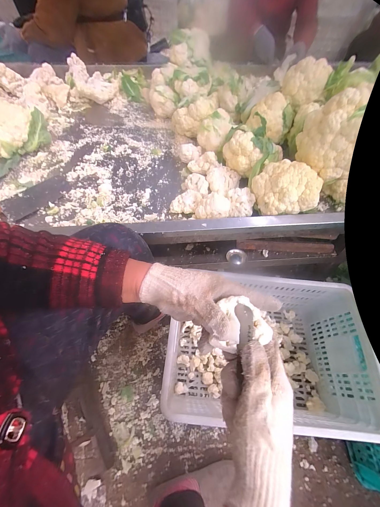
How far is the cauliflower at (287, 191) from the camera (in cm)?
50.3
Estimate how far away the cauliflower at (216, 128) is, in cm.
66.5
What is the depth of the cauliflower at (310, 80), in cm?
62.8
